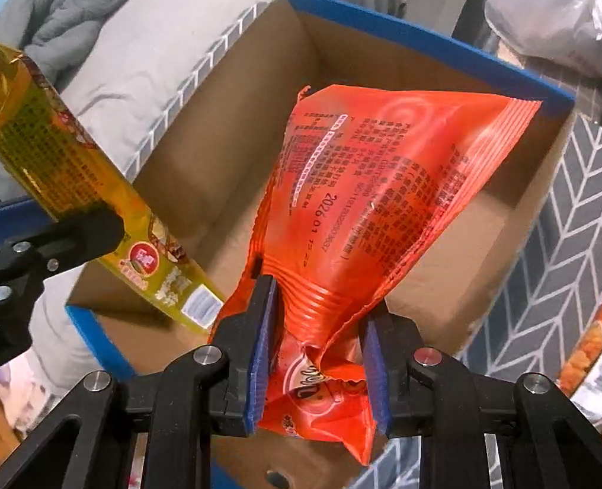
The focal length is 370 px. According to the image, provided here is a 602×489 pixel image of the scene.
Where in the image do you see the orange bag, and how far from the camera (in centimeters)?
[390,198], 8.9 centimeters

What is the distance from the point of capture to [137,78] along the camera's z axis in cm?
76.7

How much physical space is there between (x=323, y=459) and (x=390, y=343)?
21.8cm

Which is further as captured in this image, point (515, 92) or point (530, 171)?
point (530, 171)

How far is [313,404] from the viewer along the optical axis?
0.385 ft

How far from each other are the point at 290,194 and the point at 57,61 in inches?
46.51

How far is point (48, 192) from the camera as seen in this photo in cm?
12.3

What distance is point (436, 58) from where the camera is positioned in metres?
0.192

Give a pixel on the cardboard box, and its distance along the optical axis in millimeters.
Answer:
[217, 149], 265 millimeters

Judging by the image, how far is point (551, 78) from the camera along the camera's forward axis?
38.6 centimetres

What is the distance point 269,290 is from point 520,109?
0.290ft

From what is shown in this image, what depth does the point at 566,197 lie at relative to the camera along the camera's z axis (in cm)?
22.3

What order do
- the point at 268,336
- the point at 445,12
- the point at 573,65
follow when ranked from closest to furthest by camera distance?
1. the point at 268,336
2. the point at 573,65
3. the point at 445,12

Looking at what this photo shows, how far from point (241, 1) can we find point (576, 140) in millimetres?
771

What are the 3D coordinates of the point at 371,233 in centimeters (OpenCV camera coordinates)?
(1.8, -0.3, 9.0)

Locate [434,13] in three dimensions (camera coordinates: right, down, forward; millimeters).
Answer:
(458, -778, 1001)

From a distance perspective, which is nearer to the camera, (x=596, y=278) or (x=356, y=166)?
(x=356, y=166)

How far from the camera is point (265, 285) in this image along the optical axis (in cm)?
10.6

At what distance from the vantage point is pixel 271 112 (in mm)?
288
